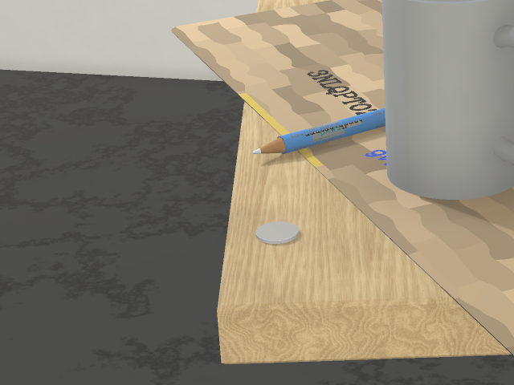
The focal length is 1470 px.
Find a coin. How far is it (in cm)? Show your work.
Pixel: (277, 233)
Endpoints: (255, 232), (298, 232)
Size in the image = 298 - 255 = 43 px
Physical size: about 2.0 cm
Distance = focal length * physical size / size in the image = 1470 * 2.0 / 43 = 68.4 cm
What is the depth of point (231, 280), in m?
0.645
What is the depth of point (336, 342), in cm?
62.9
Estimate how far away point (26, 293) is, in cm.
265.0
